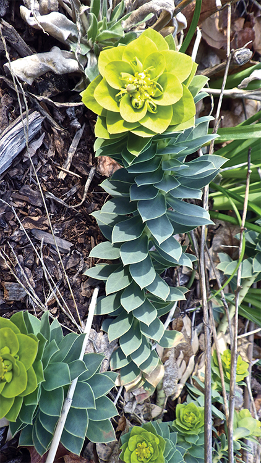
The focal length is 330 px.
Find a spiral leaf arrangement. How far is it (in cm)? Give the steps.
Position in the image: (146, 192)
Opposite edges: (136, 385), (154, 32)
Span in pixels = sqrt((154 - 136)**2 + (385 - 32)**2) = 353 px
Real span ~ 25.8 cm
Distance from the camera = focal length * real span / span in pixels = 330 * 25.8 / 353 = 24.1 cm
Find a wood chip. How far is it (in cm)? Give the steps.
Position in the image: (51, 240)
Opposite edges: (31, 230), (70, 249)
Span in pixels = sqrt((70 - 31)**2 + (249 - 230)**2) = 43 px
Real span ~ 3.7 cm
Distance from the camera = focal length * real span / span in pixels = 330 * 3.7 / 43 = 28.4 cm
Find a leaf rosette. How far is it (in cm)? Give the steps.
Position in the image: (141, 88)
Opposite edges: (95, 128), (190, 58)
Span in pixels = sqrt((190 - 95)**2 + (128 - 58)**2) = 118 px
Real span ~ 7.5 cm
Distance from the camera = focal length * real span / span in pixels = 330 * 7.5 / 118 = 21.0 cm
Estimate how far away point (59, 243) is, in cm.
28.4
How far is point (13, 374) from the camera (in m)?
0.205
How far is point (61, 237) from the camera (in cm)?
28.6
